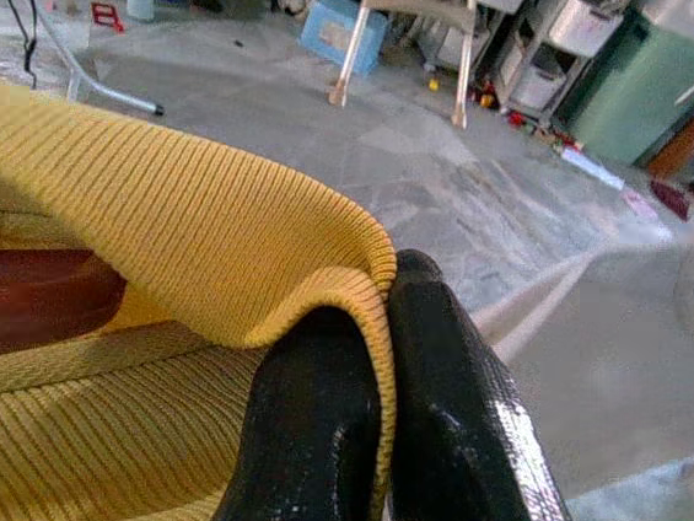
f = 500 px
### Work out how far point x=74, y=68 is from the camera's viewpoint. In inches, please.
Roughly 40.1 in

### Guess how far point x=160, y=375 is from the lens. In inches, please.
Roughly 3.5 in

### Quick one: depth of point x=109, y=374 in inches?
Roughly 3.4 in

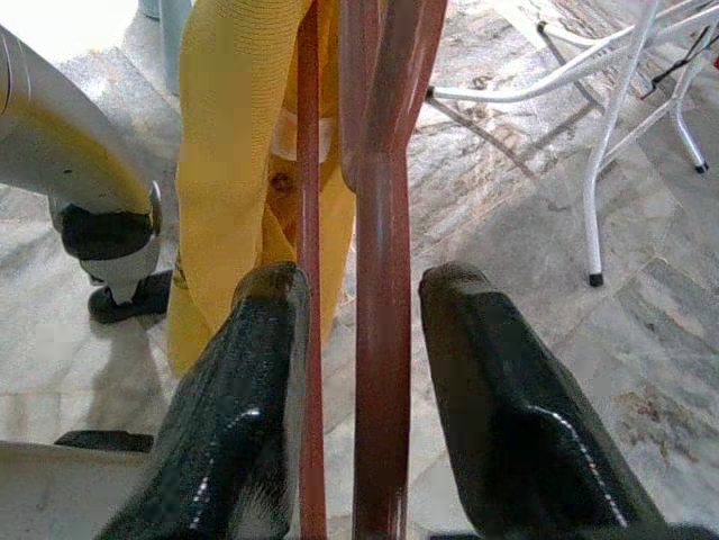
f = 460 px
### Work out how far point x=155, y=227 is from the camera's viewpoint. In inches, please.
Roughly 18.8 in

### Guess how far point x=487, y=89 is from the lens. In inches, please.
Roughly 45.1 in

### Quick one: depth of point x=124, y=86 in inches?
Roughly 36.4 in

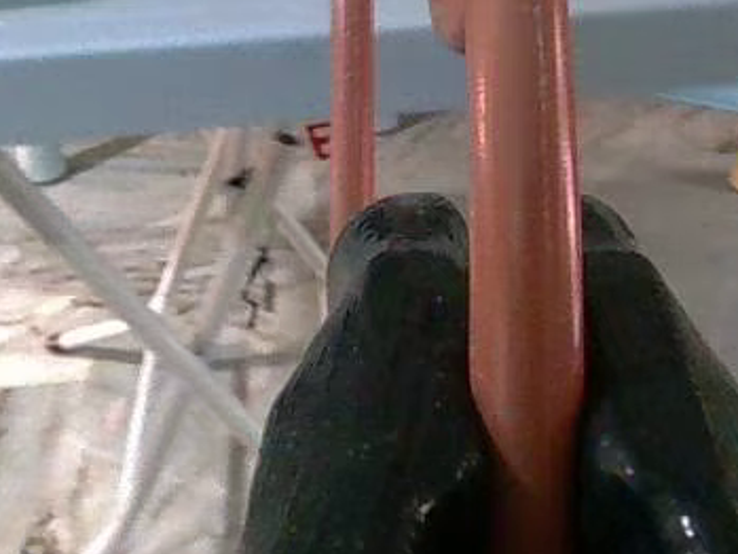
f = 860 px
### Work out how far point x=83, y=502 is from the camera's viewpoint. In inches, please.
Roughly 42.6 in

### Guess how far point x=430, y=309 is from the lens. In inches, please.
Roughly 2.7 in

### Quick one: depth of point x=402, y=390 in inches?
Roughly 2.4 in

